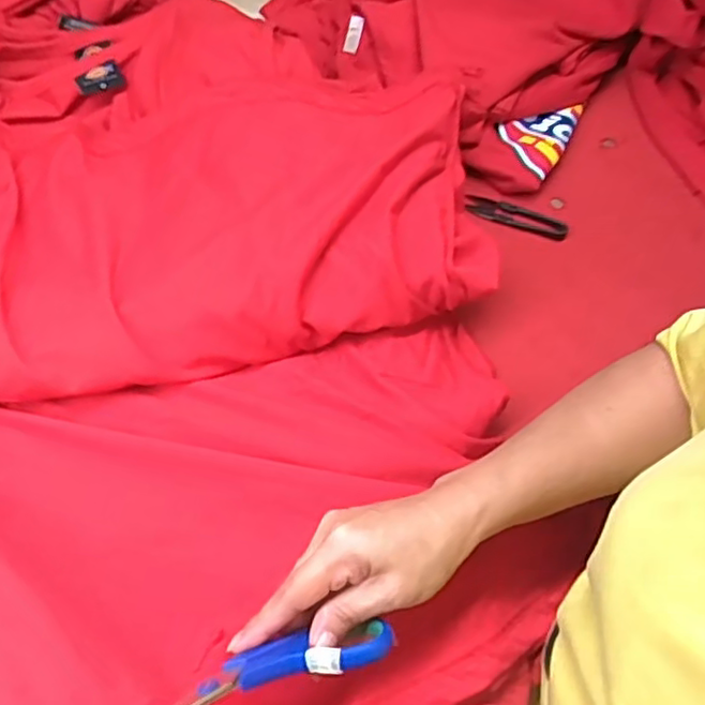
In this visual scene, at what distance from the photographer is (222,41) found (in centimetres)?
58.3

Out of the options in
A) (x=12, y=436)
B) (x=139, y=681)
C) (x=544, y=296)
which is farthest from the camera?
(x=544, y=296)

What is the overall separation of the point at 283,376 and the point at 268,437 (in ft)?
0.184

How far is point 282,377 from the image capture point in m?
0.518

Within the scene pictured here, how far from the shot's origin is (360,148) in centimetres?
55.8

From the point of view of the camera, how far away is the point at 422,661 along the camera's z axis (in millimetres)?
421

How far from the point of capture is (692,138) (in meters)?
0.673

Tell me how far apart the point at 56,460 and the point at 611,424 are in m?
0.368

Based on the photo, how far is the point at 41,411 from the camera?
498mm

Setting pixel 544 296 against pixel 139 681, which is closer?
pixel 139 681

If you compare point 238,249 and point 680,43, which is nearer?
point 238,249

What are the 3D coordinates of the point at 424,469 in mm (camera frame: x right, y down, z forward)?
(50, 81, 473)

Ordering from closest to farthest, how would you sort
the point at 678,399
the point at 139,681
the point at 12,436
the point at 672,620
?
the point at 672,620 < the point at 139,681 < the point at 678,399 < the point at 12,436

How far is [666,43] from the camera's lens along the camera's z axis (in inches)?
25.98

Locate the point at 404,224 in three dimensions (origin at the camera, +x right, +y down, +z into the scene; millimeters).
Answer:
(40, -98, 525)

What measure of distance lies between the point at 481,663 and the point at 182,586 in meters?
0.193

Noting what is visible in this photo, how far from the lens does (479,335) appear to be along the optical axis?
57.2cm

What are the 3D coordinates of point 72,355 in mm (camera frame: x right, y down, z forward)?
(-193, 2, 474)

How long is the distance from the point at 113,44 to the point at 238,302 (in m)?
0.320

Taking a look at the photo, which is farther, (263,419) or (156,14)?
(156,14)

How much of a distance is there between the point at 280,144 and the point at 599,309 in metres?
0.307

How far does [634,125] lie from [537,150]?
0.420 feet

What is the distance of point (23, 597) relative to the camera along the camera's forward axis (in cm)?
39.7
